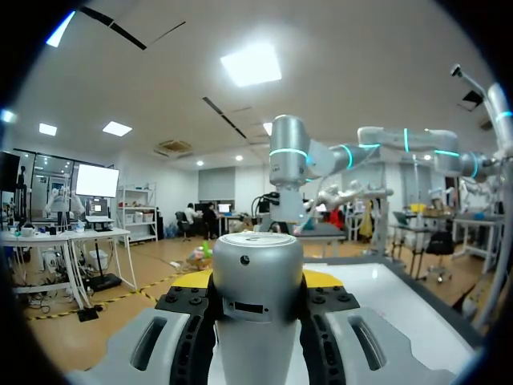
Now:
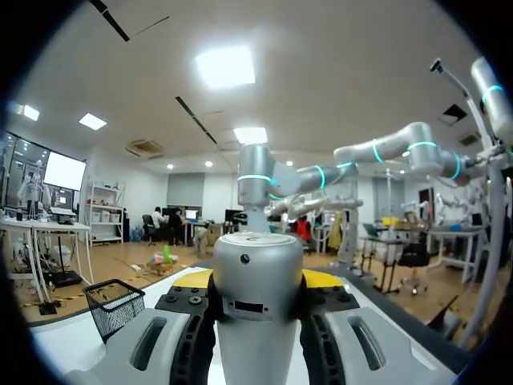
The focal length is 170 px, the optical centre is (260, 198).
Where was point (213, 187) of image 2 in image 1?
[244, 180]
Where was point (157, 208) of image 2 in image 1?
[190, 205]
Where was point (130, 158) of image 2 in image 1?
[158, 159]
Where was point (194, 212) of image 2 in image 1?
[227, 205]
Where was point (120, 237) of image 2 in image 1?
[154, 236]
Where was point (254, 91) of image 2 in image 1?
[281, 86]
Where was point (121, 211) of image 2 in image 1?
[154, 210]
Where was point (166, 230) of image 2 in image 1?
[200, 225]
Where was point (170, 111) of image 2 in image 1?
[197, 112]
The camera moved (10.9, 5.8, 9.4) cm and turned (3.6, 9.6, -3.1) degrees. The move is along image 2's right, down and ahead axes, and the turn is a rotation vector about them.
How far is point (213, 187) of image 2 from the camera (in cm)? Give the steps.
In image 1: (244, 180)
Lens distortion: small
With the camera's turn undone = (244, 180) rotated by (-3.6, -9.6, 3.1) degrees = (215, 189)
Disparity in x = 215 − 213 = 2 px, too small to triangulate
Depth ≈ 547.3 cm
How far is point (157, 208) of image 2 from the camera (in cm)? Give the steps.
In image 1: (190, 205)
Lens distortion: too large to triangulate
Depth ≈ 506.9 cm
